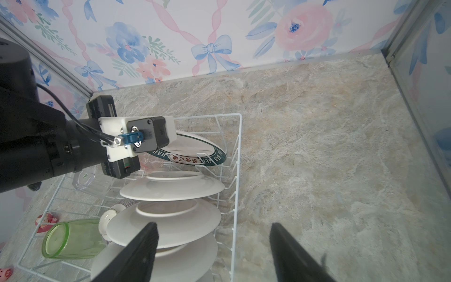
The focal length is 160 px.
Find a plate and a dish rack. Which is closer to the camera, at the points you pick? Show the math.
Plate: at (187, 219), depth ≈ 24.7 cm
Dish rack: at (71, 205), depth ≈ 50.1 cm
Compare the depths: 24.7 < 50.1
Closer to the camera: plate
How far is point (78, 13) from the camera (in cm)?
49.8
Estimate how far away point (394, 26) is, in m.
0.408
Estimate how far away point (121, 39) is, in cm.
55.1
